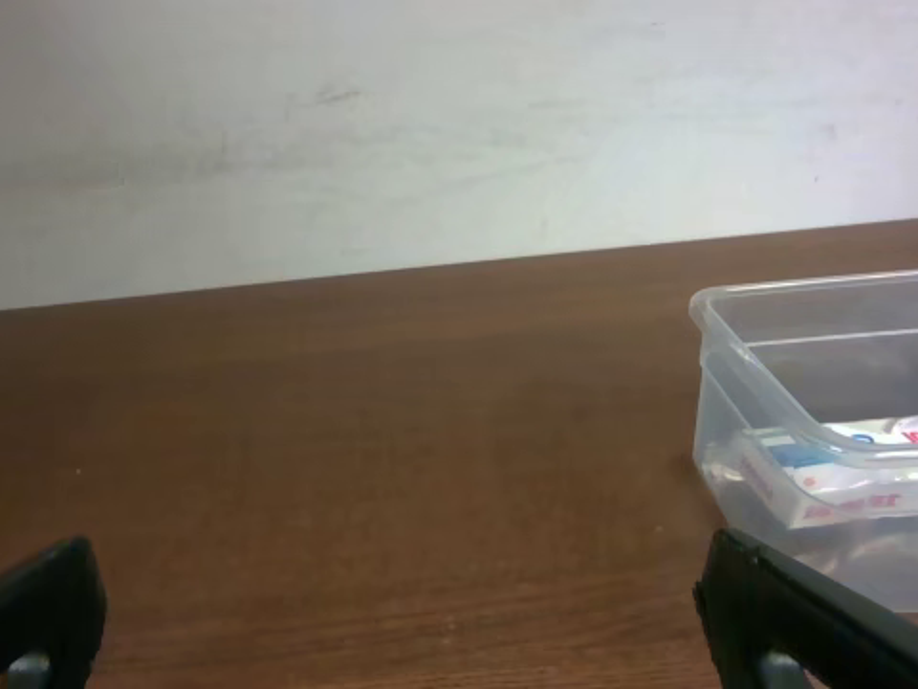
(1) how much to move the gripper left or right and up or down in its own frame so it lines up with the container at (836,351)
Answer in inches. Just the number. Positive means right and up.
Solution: [+9.0, -3.0]
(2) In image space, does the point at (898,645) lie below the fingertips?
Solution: yes
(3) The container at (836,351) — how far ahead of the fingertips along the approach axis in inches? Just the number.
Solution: 8.8
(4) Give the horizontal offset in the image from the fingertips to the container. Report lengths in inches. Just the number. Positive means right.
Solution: +9.0
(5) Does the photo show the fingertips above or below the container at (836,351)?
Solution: below
